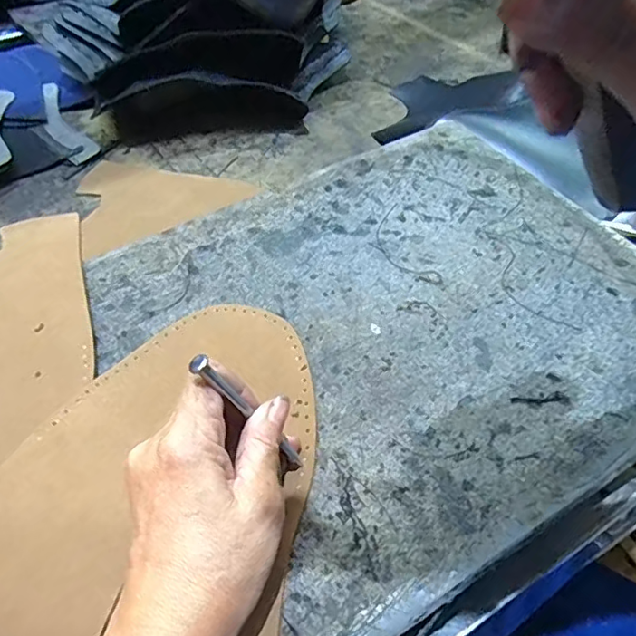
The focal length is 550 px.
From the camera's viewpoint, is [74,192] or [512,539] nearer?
[512,539]

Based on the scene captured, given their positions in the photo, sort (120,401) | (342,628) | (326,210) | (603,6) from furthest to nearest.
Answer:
1. (326,210)
2. (120,401)
3. (342,628)
4. (603,6)

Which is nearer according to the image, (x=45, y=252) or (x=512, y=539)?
(x=512, y=539)

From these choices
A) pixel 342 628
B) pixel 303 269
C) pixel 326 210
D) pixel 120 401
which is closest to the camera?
pixel 342 628

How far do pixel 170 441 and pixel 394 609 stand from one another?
0.12 m

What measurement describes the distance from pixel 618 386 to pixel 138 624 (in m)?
0.27

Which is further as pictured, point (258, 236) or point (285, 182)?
point (285, 182)

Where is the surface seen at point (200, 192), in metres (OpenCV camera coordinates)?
(-0.124, -0.133, 0.582)

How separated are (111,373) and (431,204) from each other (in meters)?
0.26

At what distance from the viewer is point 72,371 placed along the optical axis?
1.055 ft

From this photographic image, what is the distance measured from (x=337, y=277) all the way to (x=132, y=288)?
5.45 inches

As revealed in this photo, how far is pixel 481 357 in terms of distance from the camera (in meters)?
0.33

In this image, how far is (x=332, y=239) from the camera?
1.309ft

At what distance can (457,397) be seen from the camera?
1.026 ft

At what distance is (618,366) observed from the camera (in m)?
0.32

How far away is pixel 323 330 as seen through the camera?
34.7 cm

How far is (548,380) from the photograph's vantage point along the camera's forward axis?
317mm

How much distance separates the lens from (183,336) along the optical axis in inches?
13.45

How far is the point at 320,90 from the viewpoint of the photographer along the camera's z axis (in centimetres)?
72.6

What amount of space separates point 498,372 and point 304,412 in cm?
11.6

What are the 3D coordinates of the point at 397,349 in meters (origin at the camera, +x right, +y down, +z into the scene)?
(0.048, 0.019, 0.335)

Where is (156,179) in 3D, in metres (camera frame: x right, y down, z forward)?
(-0.178, -0.152, 0.604)

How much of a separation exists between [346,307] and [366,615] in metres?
0.18
